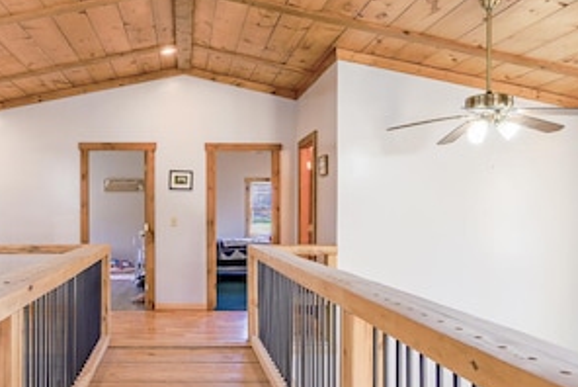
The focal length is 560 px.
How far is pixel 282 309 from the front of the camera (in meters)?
3.32

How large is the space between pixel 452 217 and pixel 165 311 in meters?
3.15

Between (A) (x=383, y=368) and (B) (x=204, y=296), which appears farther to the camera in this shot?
(B) (x=204, y=296)

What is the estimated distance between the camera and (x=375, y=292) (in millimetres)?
1823

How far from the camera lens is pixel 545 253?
546 cm

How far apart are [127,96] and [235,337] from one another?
3.18m

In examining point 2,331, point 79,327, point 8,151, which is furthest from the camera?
point 8,151

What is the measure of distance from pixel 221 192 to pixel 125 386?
893 centimetres

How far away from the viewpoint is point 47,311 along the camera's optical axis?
2363 mm

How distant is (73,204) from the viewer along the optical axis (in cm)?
629

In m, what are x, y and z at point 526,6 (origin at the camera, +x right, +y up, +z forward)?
(1.39, 1.13, 3.77)

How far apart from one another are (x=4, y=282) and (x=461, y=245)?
4.25 metres

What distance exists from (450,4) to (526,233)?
245 centimetres

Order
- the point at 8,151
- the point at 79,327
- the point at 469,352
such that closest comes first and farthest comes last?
the point at 469,352 < the point at 79,327 < the point at 8,151

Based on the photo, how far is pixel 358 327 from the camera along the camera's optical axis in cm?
196

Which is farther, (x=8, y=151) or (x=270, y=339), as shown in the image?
(x=8, y=151)

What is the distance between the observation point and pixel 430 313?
1494 millimetres

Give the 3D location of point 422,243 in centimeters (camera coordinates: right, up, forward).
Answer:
(111, -44, 518)

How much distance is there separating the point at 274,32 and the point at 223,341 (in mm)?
2613

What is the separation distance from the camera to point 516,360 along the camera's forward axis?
1.09 meters

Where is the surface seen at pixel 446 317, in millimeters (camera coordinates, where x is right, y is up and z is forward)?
(365, -301, 1454)

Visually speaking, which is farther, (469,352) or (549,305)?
(549,305)

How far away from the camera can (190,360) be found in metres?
3.83
